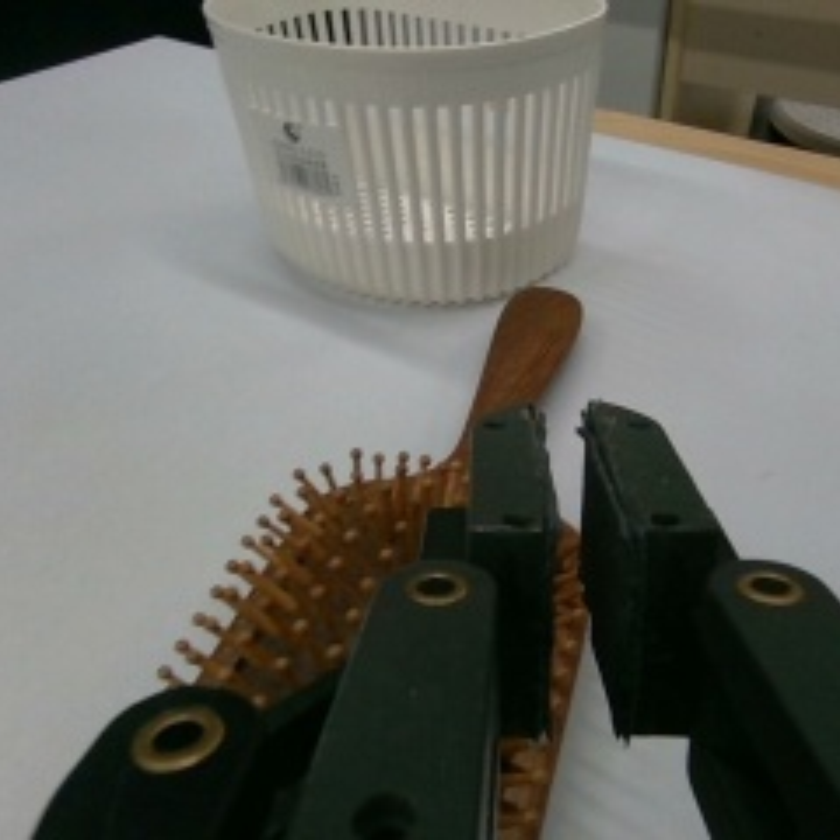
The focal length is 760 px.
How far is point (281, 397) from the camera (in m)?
0.27
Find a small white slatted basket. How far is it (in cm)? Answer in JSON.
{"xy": [411, 99], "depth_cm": 25.2}
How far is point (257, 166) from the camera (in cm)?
30.6
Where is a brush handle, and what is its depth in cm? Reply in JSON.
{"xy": [537, 334], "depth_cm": 26.7}
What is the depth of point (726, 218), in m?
0.37
